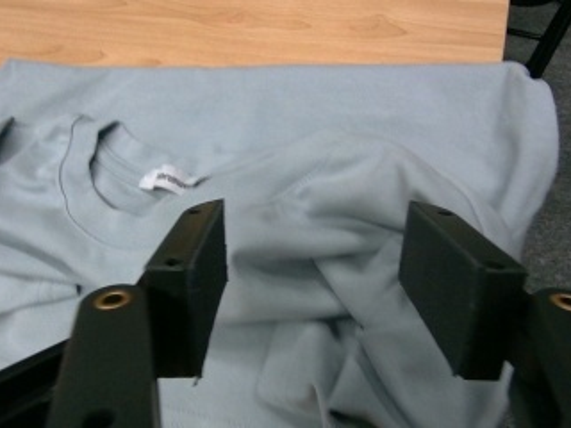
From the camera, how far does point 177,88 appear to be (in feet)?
0.825

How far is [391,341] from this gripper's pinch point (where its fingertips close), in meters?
0.053

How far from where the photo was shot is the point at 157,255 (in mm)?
77

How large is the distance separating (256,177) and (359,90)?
0.075 m

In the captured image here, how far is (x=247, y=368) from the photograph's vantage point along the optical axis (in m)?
0.165

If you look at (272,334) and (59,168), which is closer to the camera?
(272,334)

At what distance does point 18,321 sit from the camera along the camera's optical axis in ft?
0.614

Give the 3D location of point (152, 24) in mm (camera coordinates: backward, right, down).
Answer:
(-300, -105, -149)

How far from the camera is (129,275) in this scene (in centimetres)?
17.4

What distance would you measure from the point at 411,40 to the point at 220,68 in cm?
12.9

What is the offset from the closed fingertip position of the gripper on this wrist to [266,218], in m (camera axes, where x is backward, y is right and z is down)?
(-0.053, -0.014, -0.007)

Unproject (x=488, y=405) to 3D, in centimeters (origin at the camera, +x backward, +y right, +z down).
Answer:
(-11.9, 6.2, 5.9)

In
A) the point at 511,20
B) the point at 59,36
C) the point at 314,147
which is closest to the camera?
the point at 314,147

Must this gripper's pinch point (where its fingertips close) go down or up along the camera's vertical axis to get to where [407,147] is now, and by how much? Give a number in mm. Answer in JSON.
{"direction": "up", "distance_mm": 41}

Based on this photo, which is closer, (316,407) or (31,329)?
(316,407)

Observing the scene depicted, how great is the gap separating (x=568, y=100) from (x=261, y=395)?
4.107ft

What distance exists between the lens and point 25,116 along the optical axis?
239 millimetres

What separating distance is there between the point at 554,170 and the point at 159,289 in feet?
0.520

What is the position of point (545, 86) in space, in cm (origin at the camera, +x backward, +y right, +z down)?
(-16.8, 11.1, -5.5)

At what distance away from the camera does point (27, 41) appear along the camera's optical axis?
1.009 feet

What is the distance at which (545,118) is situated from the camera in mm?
162

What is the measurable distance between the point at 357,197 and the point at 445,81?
0.283ft

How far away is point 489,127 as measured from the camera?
176 millimetres

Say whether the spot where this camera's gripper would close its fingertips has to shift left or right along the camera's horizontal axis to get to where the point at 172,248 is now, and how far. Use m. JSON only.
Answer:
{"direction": "left", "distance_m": 0.030}

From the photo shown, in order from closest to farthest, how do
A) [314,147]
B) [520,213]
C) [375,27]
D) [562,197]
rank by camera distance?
[520,213]
[314,147]
[375,27]
[562,197]

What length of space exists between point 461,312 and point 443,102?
14.0 cm
